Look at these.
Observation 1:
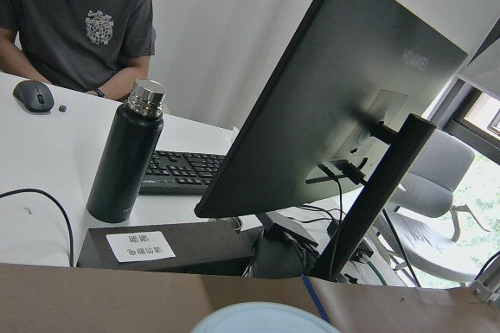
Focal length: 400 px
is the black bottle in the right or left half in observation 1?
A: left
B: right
A
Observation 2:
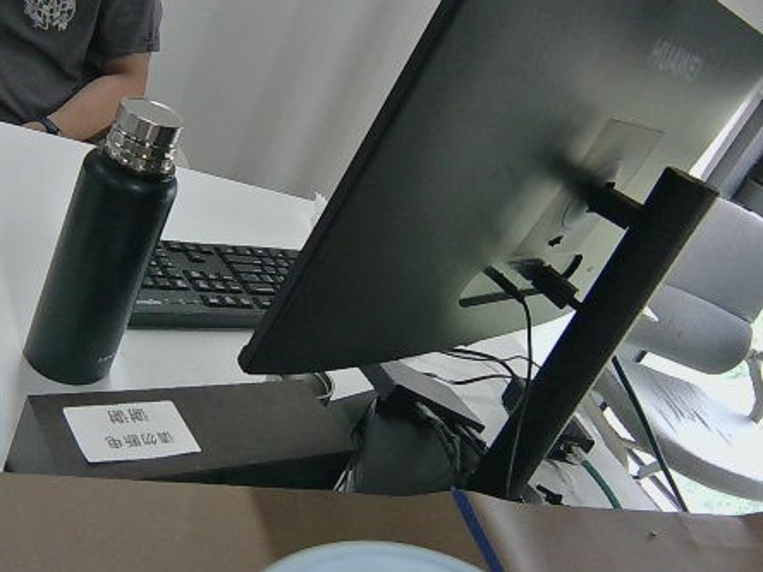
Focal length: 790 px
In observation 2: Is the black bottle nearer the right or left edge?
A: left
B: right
A
